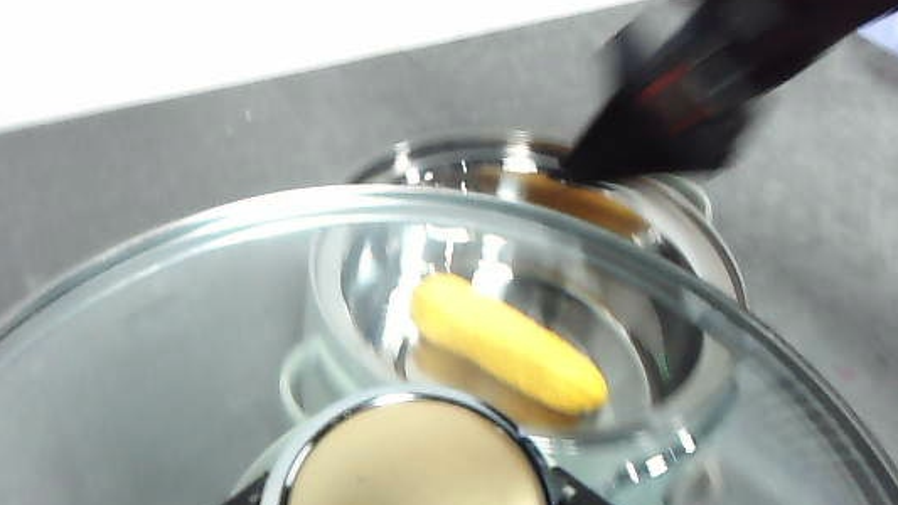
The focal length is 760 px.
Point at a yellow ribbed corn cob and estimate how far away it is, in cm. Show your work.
Pixel: (472, 324)
Endpoints: (493, 374), (526, 317)
Size in the image = √((526 - 493)² + (374 - 317)²) = 66 px
True size ≈ 3.6 cm
Distance from the camera = focal length × true size / size in the image = 760 × 3.6 / 66 = 41.5 cm
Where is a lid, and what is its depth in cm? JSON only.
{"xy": [113, 411], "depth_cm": 46.0}
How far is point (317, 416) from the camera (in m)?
0.112
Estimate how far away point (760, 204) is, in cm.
69.9
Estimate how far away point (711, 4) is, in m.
0.302
